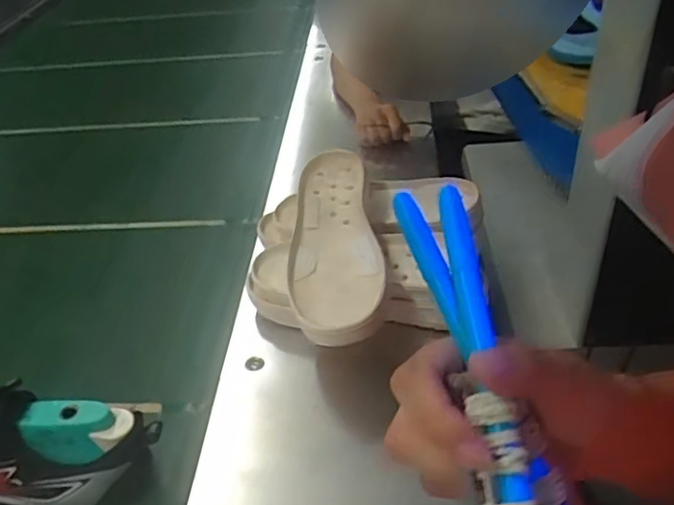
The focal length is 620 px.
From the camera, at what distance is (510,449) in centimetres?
21.3

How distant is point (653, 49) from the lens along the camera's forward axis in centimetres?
44.7

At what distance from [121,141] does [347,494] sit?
39.05 inches

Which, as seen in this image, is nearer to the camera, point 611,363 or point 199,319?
point 611,363

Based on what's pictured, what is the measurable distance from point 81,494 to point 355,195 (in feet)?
1.24

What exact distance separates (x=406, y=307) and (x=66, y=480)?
336mm

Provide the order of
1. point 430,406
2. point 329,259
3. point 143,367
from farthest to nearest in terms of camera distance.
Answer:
point 143,367, point 329,259, point 430,406

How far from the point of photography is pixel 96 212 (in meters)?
1.55

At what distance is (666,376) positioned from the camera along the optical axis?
0.42 m

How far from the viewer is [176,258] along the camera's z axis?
815 millimetres

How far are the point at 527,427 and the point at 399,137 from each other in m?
0.73

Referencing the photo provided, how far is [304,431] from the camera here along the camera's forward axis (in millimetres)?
544

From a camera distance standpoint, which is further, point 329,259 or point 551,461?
point 329,259

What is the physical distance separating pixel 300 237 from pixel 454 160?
0.45 meters

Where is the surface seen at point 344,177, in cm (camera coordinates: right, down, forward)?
(0.8, -8.3, 68.8)

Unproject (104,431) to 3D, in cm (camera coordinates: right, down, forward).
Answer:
(-18.6, 14.3, 49.7)

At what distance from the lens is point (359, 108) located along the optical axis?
92.2 centimetres

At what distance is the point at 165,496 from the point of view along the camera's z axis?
0.56 metres

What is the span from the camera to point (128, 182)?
143.5 centimetres

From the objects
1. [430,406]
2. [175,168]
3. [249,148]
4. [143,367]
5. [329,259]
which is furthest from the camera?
[175,168]

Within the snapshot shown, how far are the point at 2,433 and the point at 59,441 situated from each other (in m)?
0.04

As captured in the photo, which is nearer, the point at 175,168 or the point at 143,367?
the point at 143,367

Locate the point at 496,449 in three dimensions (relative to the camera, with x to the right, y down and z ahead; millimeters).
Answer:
(55, 68, 214)
